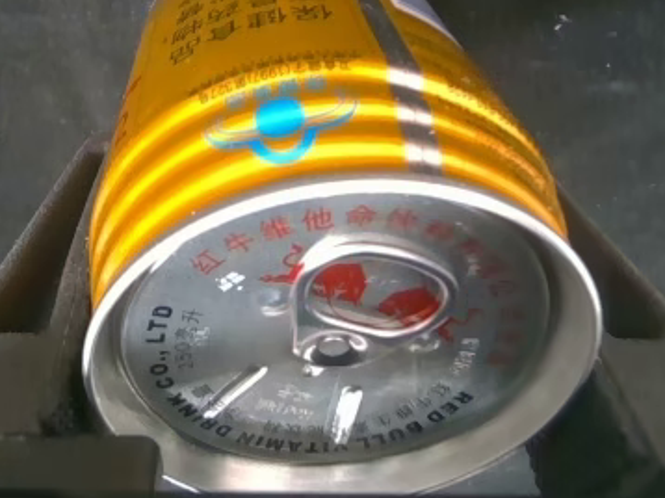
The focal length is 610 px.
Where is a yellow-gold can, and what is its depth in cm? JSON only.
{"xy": [348, 324], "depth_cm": 7.7}
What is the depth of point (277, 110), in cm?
6.6
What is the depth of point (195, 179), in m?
0.065
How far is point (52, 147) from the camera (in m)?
0.145
